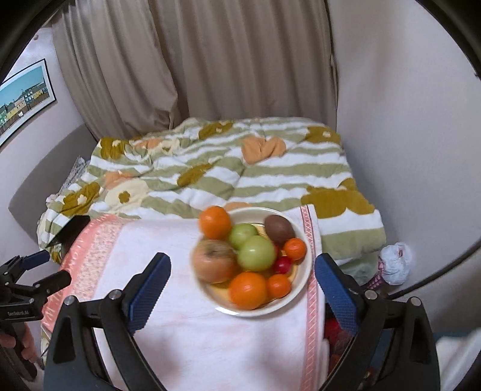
Input: What is the true 3D distance from the white bag at 394,263 to the cream bowl at 255,313 in mm? Use a full sentence.
Output: The actual distance between the white bag at 394,263 and the cream bowl at 255,313 is close to 572 mm.
Input: will need to grip the brownish apple at 215,265, how wide is it
Give it in mm. Use a full sentence.
Output: The width of the brownish apple at 215,265 is 68 mm.
Input: I want to know how far the towel-covered table at 186,330 is from the camera. Give it in mm. Use a full sentence.
Output: In camera coordinates, the towel-covered table at 186,330 has a depth of 239 mm.
Input: hey which is further back, the brownish apple at 215,265 or the green-striped floral duvet at 240,168
Use a full sentence.
Output: Between the green-striped floral duvet at 240,168 and the brownish apple at 215,265, the one that lies farther from the camera is the green-striped floral duvet.
Input: Estimate the distance that separates the small red fruit at 282,265 and the green-striped floral duvet at 240,168. Give it in mm. Use a full sentence.
Output: Taking depth into account, the small red fruit at 282,265 and the green-striped floral duvet at 240,168 are 579 mm apart.
